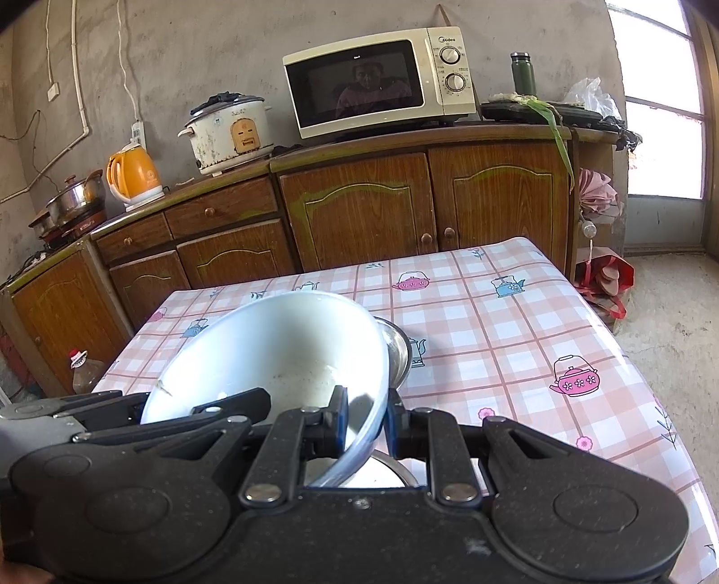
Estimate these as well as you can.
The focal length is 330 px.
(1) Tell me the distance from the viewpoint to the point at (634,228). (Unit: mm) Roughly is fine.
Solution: 1276 mm
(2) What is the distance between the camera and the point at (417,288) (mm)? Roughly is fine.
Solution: 588 mm
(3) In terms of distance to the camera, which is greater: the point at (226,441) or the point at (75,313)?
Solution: the point at (75,313)
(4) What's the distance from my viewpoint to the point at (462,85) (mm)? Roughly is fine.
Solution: 650 mm
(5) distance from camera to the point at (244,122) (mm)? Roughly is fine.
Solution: 849 mm
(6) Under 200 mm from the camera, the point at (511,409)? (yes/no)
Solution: no
